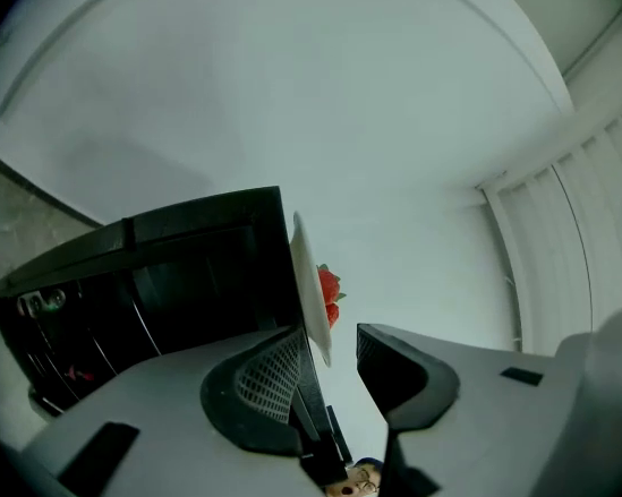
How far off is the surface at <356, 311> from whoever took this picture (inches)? 33.2 inches
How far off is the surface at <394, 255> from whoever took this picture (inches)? 35.4 inches
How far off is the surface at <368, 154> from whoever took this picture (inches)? 23.6 inches
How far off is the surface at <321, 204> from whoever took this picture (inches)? 35.0 inches
